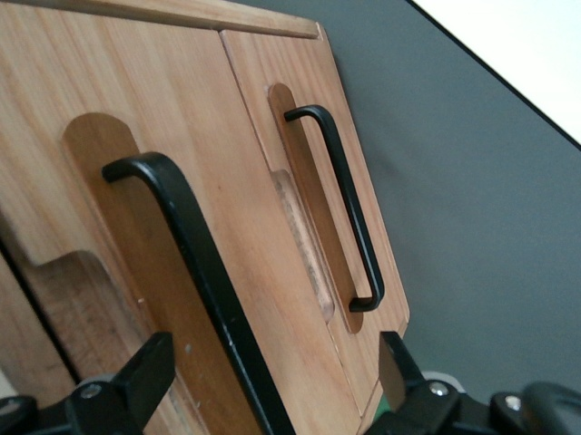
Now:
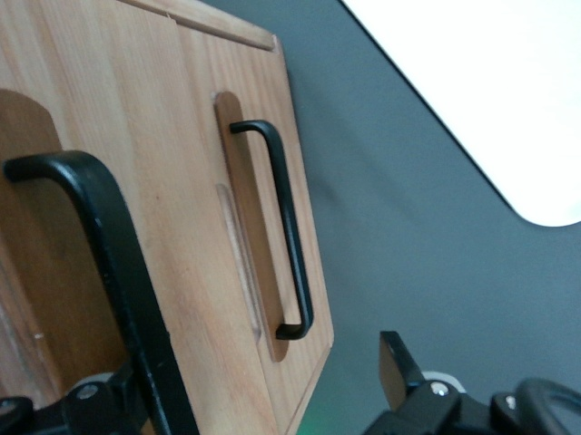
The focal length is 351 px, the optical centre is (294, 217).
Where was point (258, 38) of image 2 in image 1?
[302, 28]
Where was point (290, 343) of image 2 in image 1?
[364, 315]
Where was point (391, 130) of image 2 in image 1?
[447, 96]
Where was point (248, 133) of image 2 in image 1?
[302, 119]
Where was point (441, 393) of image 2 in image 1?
on the gripper
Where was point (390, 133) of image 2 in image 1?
[446, 99]
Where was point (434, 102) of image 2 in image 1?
[491, 58]
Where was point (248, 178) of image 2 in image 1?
[307, 163]
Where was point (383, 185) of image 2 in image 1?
[444, 153]
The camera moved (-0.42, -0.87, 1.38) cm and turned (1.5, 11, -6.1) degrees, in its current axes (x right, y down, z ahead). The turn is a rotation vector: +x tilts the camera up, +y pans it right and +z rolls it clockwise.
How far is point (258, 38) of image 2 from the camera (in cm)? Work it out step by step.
Same point in image 1: (302, 28)
Lens distortion: small
With the camera's turn undone = (302, 28) rotated by (-1.5, -11, 6.1) degrees = (254, 36)
Disparity in x = 254 - 258 = -4 px, too small to triangulate
Depth ≈ 30.2 cm
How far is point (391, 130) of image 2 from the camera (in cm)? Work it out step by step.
Same point in image 1: (447, 96)
Lens distortion: small
With the camera's turn undone = (447, 96) rotated by (-1.5, -11, 6.1) degrees = (382, 126)
Disparity in x = 382 - 391 = -9 px, too small to triangulate
Depth ≈ 32.8 cm
